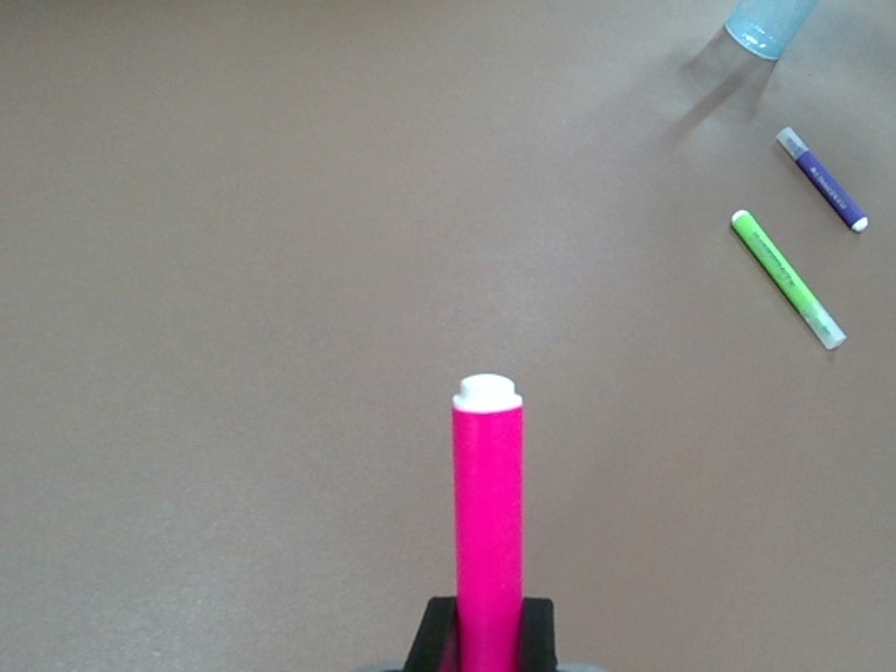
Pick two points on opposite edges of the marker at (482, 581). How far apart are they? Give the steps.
Physical span ~ 1.4 cm
Edges: (457, 581), (522, 581)
Span in pixels = 522 - 457 = 65 px
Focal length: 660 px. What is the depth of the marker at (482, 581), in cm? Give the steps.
Distance from the camera = focal length * physical span / span in pixels = 660 * 1.4 / 65 = 14.2 cm
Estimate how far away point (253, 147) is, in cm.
34.8
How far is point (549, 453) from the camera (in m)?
0.31
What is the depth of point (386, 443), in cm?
28.3
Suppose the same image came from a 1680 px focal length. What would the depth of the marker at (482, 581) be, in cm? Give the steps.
Distance from the camera = focal length * physical span / span in pixels = 1680 * 1.4 / 65 = 36.2 cm
